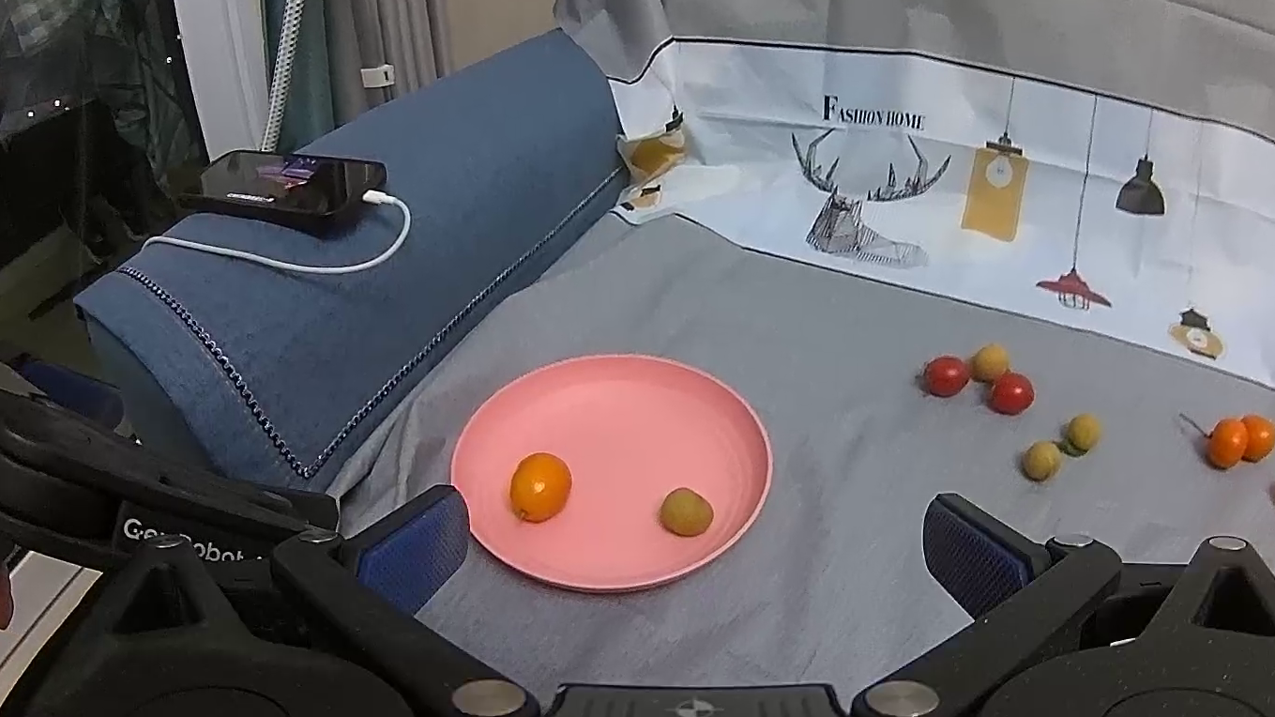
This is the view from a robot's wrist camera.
Prompt: If you use the blue cushion located at column 279, row 368 as a reference, is the pink plate located at column 638, row 428 on the left or the right in the photo?
Response: right

Prompt: which way does the orange fruit located at column 539, row 482 need to move to get to the blue cushion located at column 279, row 368? left or right?
Response: left

Prompt: For the blue cushion located at column 279, row 368 to reach the grey cloth located at column 826, row 593, which vertical direction in the image does it need to move?
Response: down

Prompt: Horizontal direction for moving the grey cloth located at column 826, row 593 to the orange fruit located at column 539, row 482? (left/right)
Response: left

Prompt: Which direction on screen, down or up, brings the grey cloth located at column 826, row 593 to the pink plate located at column 638, row 428?
Response: up

Prompt: is the orange fruit located at column 539, row 482 more than 3 inches across
Response: No

